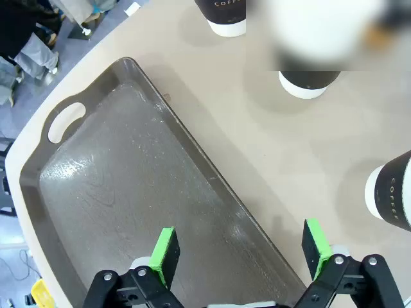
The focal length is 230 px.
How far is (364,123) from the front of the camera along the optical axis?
21.8cm

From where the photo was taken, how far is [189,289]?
23.7 cm

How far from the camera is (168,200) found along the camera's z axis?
26.2 centimetres

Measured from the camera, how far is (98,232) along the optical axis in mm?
282

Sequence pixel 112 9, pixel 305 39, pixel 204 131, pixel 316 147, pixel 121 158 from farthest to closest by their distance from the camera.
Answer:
pixel 112 9
pixel 121 158
pixel 204 131
pixel 316 147
pixel 305 39

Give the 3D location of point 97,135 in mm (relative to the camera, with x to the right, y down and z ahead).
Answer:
(-152, -32, 304)

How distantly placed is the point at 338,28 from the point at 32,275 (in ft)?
7.932

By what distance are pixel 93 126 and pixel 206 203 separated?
0.197 m

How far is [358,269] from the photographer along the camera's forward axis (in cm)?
8.1

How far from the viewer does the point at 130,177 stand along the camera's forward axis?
0.920 ft

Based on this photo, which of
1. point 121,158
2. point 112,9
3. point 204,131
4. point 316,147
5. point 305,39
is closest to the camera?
point 305,39

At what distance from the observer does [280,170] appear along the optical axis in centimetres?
23.7

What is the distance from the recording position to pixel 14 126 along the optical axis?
176.3 centimetres

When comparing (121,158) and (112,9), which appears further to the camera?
(112,9)

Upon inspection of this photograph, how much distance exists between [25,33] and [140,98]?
5.702 ft

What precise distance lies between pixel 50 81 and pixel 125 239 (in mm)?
2043

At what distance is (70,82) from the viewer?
345 mm

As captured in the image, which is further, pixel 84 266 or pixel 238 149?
pixel 84 266

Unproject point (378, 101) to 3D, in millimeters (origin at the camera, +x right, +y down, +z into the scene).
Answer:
(205, -67, 216)

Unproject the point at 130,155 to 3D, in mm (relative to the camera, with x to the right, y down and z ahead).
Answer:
(-94, -2, 285)

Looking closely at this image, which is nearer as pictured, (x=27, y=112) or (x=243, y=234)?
(x=243, y=234)

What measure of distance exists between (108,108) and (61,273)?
257 millimetres

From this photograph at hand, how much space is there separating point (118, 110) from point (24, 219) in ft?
0.950
